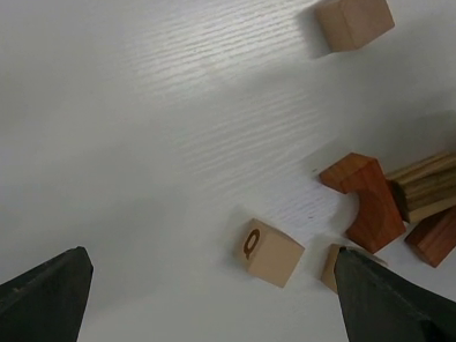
Would the claim 'the light tan wooden block at x=268, y=253 sits to the left of the tan cube at x=356, y=16 from the camera's view' be a mistake?
Answer:
no
If the reddish-brown arch block at x=379, y=225 were spun around to face directly away from the light tan wooden block at x=268, y=253, which side of the picture would it be facing, left or right?
Answer:
right
To tow the reddish-brown arch block at x=379, y=225 further from the centre of the photo, which side of it should the rope be tied to, left or right?
Answer:
right
